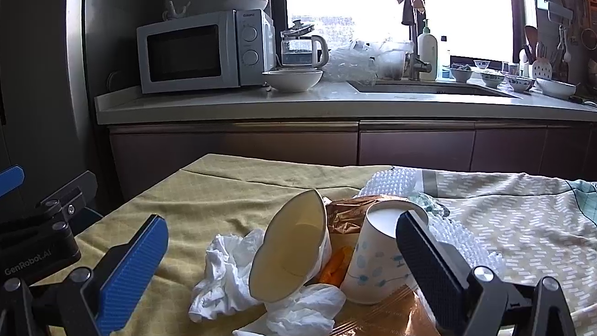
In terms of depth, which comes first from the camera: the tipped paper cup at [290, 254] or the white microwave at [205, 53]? The tipped paper cup sits closer.
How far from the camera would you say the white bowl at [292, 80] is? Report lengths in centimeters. Looks like 79.6 cm.
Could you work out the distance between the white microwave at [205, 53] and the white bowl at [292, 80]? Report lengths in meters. It's about 0.297 m.
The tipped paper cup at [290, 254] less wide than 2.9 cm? no
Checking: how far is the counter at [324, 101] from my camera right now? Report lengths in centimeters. 66.1 cm or so.
